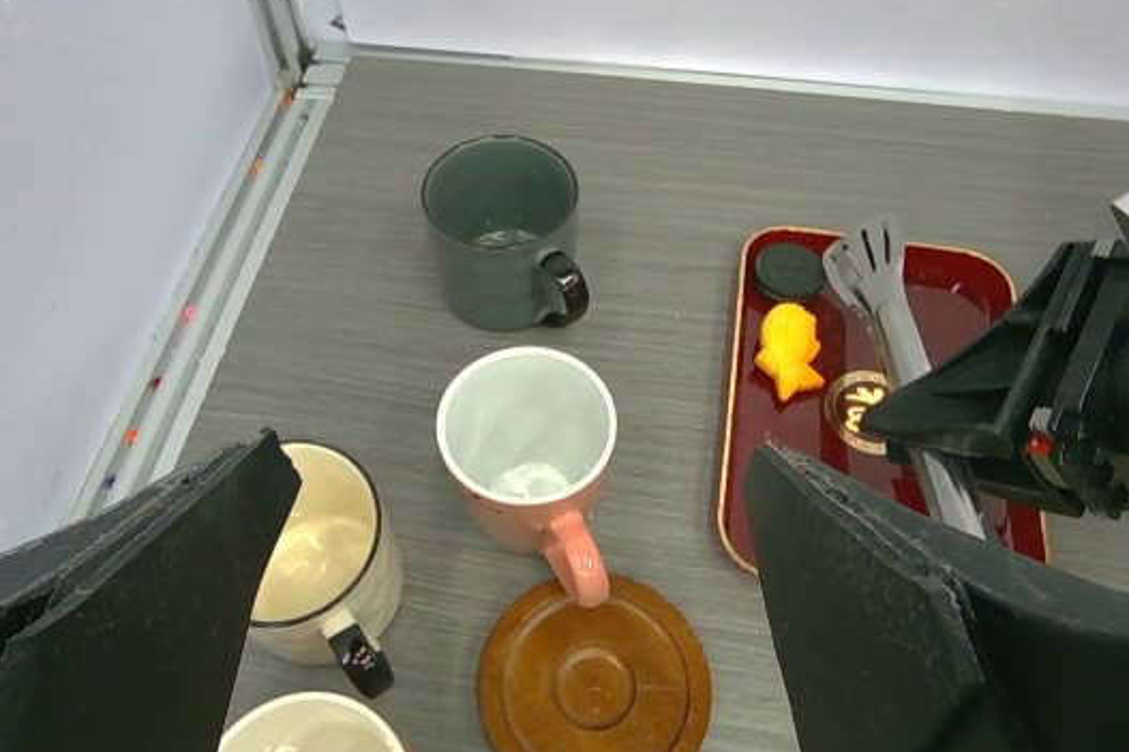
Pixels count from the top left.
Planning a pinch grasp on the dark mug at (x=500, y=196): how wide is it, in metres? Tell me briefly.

The true width of the dark mug at (x=500, y=196) is 0.080m.

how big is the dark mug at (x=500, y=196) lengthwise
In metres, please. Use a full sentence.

In real life, the dark mug at (x=500, y=196) is about 0.117m long.

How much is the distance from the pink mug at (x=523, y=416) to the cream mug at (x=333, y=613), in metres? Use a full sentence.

A straight line from the pink mug at (x=523, y=416) to the cream mug at (x=333, y=613) would be 0.137m long.

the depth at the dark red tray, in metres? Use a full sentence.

Measured from the camera, the dark red tray is 0.538m away.

